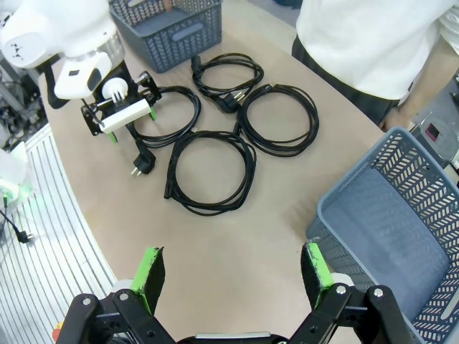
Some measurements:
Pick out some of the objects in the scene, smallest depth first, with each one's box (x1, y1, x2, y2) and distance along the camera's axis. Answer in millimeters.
- gray plastic basket: [306, 128, 459, 343], 411 mm
- coiled black power cable: [164, 131, 257, 216], 452 mm
- coiled black power cable: [235, 85, 319, 157], 472 mm
- coiled black power cable: [126, 86, 202, 148], 500 mm
- coiled black power cable: [191, 53, 264, 113], 504 mm
- gray plastic basket: [110, 0, 222, 73], 505 mm

